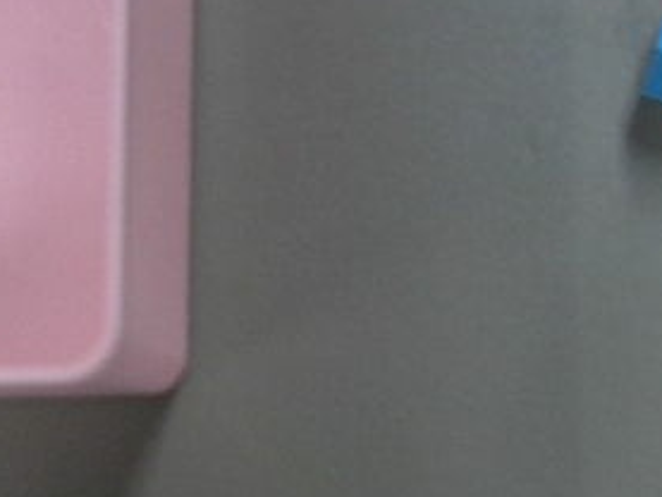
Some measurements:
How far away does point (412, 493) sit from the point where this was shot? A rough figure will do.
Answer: 35 centimetres.
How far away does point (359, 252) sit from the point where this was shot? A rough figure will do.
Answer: 37 centimetres.
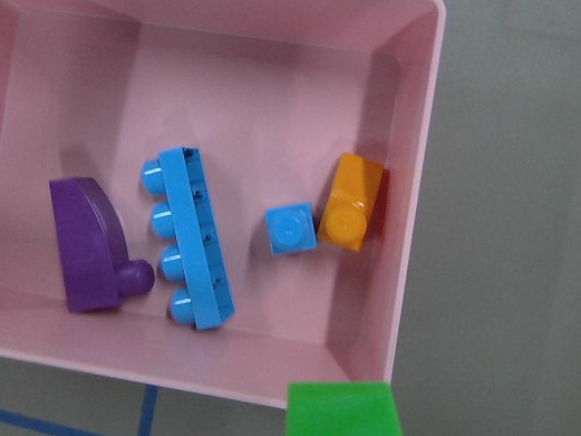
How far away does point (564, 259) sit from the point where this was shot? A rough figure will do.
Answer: 37 centimetres.
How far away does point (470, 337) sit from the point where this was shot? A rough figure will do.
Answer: 38 centimetres.
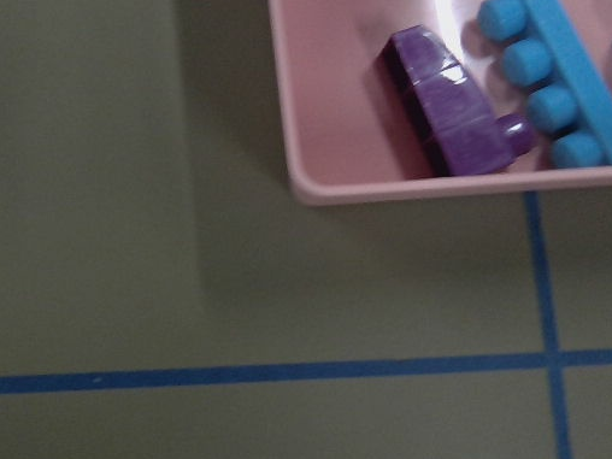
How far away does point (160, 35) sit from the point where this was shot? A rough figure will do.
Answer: 35 centimetres.
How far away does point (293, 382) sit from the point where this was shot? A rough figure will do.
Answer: 33 centimetres.
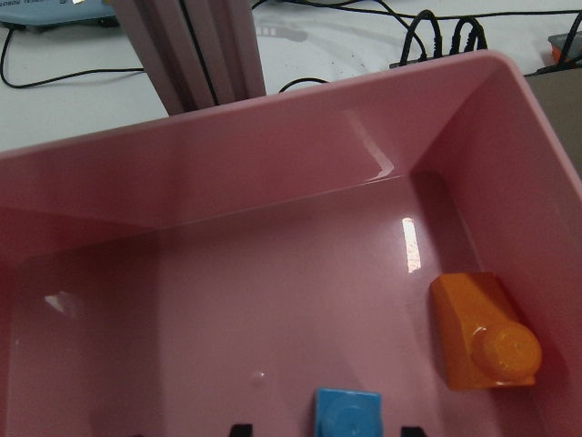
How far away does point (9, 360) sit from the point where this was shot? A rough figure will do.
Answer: 26 centimetres.
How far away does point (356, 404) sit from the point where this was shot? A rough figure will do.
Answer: 22 centimetres.
